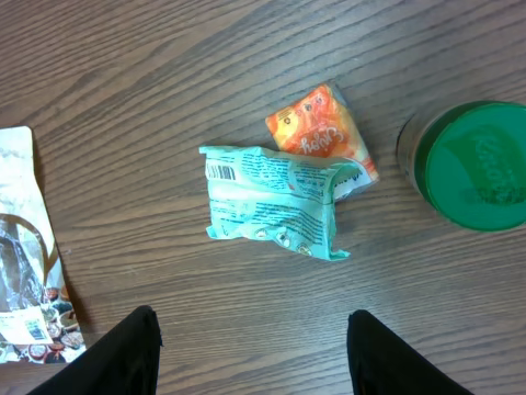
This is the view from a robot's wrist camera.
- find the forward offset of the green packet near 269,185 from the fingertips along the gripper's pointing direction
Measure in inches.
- 6.2 inches
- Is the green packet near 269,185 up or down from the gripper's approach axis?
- down
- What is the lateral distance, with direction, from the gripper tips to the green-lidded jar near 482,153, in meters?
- 0.109 meters to the right
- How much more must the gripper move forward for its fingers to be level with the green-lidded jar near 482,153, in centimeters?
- 9.8 centimeters
